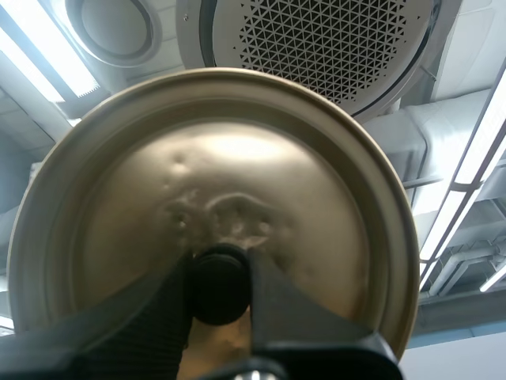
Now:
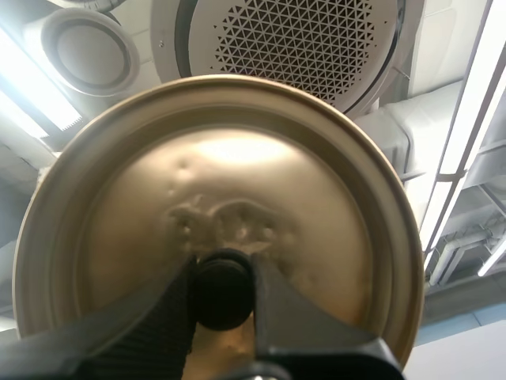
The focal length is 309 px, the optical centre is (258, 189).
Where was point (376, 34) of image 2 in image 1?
[407, 29]
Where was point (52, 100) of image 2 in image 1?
[71, 65]
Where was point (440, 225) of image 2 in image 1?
[448, 235]
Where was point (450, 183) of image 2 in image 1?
[463, 193]
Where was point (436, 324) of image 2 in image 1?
[430, 335]
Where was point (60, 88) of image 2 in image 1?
[80, 54]
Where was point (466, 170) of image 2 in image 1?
[482, 182]
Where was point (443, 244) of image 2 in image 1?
[447, 255]
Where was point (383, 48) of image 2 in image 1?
[412, 45]
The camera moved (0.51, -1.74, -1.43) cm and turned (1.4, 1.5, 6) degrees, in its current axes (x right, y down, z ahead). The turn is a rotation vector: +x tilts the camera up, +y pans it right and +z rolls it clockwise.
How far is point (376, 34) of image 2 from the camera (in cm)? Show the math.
In image 1: (407, 29)
Lens distortion: small
With the camera's turn undone = (407, 29) rotated by (-1.4, -1.5, -6) degrees = (379, 26)
Shift in y = 26 − 34 = -8 px, too small to triangulate
Depth by eye ≈ 101.2 cm
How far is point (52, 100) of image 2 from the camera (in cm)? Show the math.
In image 1: (71, 65)
Lens distortion: small
With the camera's turn undone = (71, 65) rotated by (-1.4, -1.5, -6) degrees = (50, 92)
Shift in y = 92 − 100 = -8 px, too small to triangulate
Depth by eye ≈ 95.5 cm
